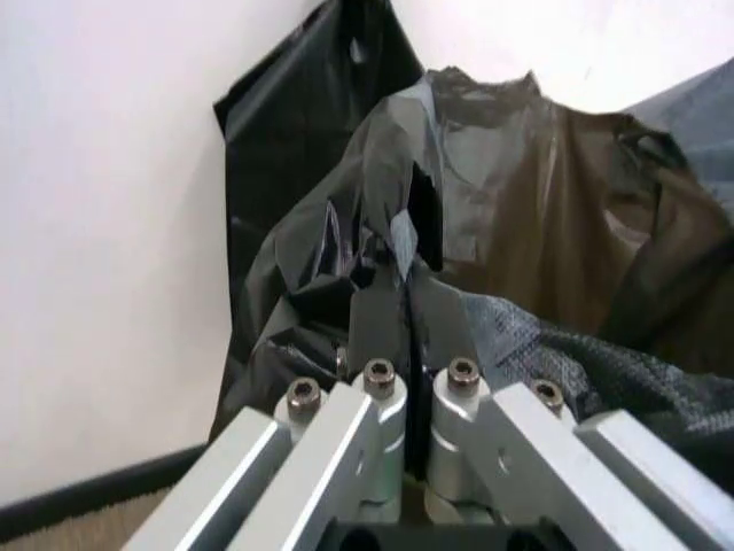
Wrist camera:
Measure the straight-line distance from the spot at column 243, row 149 to the spot at column 291, row 421. Give it in cm. Leave out the unit. 31
Measure the straight-line distance from the spot at column 467, row 411 to the spot at column 259, row 217. Give it in cm. Leave out the unit. 34
Measure the straight-line distance from the spot at column 255, row 464 to the spot at column 215, row 264. Give it in cm. Leave out the unit. 40
Compare the depth of the spot at column 243, row 149 and the spot at column 255, row 464; which is closer to the camera? spot at column 255, row 464
Is the spot at column 291, row 421 or the spot at column 195, row 307 the nearer one? spot at column 291, row 421
How much distance separates the camera from the spot at column 215, row 264? Give it in cm. Leave out the unit. 43
Does the spot at column 259, row 217 appear closer to the camera than the spot at column 467, row 411 in this picture? Answer yes or no. No.
